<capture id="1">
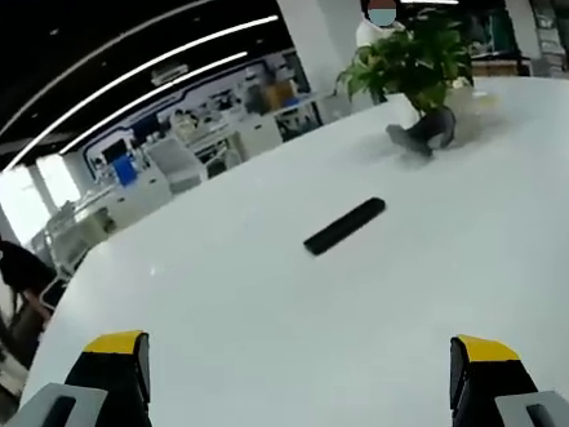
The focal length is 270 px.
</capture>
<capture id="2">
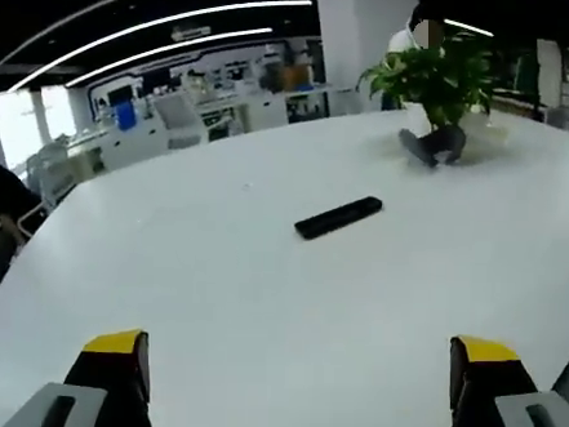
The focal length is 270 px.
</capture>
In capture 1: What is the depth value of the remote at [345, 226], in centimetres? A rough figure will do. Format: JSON {"estimate_cm": 42}
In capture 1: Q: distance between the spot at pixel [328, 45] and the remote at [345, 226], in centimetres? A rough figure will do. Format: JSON {"estimate_cm": 275}
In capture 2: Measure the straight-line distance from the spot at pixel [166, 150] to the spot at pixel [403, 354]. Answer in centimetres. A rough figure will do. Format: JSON {"estimate_cm": 239}
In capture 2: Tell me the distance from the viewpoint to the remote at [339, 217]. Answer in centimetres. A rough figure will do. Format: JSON {"estimate_cm": 42}
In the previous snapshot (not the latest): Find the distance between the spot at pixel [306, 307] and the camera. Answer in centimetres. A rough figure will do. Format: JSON {"estimate_cm": 32}
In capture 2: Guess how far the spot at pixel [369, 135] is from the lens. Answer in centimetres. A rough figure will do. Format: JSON {"estimate_cm": 84}
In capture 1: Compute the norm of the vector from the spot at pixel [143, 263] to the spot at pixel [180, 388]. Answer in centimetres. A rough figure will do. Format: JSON {"estimate_cm": 43}
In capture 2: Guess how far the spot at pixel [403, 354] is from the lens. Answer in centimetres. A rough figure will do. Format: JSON {"estimate_cm": 21}
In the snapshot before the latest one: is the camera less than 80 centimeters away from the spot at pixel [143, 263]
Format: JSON {"estimate": true}
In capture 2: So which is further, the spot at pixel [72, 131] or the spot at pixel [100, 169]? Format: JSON {"estimate": "spot at pixel [72, 131]"}
